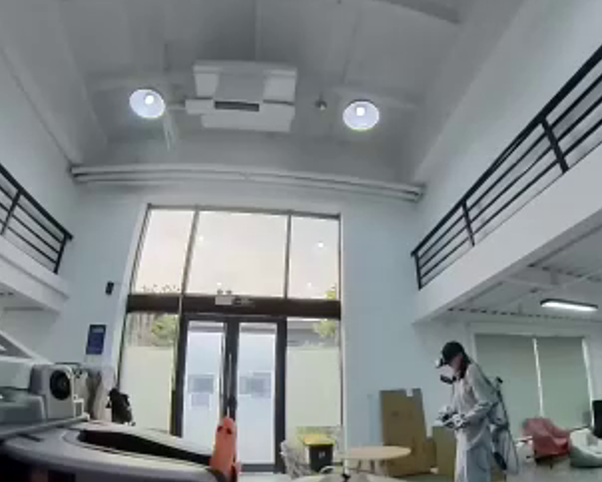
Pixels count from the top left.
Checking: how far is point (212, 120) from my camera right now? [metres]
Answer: 4.558 m.
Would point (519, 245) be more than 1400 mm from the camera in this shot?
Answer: yes
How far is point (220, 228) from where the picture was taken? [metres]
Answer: The camera is 5.041 m from point (220, 228).
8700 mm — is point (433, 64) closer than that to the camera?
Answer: yes
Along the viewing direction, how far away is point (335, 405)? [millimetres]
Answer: Approximately 3805 mm.
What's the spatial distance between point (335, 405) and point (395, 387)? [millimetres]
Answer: I'd say 915 mm.
